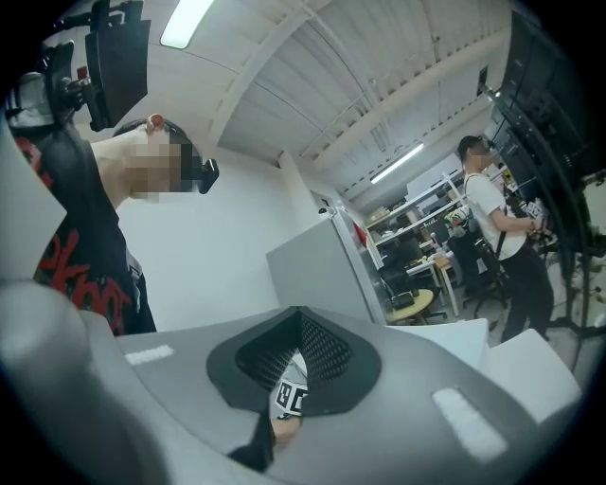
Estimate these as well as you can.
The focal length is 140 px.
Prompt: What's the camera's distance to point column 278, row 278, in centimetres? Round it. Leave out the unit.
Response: 87

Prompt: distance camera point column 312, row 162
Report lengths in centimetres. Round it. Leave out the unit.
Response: 225

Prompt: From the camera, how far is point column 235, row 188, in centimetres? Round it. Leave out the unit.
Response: 117

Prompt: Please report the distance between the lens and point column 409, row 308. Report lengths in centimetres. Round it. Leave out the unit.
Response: 98

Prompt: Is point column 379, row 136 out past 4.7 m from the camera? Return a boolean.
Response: false

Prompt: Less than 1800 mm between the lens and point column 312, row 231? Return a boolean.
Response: true

